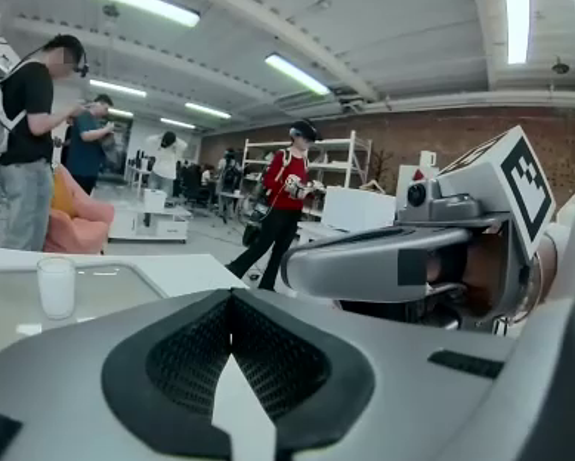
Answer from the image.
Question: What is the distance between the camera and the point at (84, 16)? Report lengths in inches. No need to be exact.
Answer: 52 in

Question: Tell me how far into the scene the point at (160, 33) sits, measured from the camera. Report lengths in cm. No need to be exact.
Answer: 206 cm

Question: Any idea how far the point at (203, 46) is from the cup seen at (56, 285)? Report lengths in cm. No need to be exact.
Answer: 381 cm

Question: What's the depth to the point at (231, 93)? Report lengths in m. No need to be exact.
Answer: 4.44 m

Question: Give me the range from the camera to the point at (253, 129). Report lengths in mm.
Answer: 5831 mm

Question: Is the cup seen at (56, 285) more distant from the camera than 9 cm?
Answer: Yep

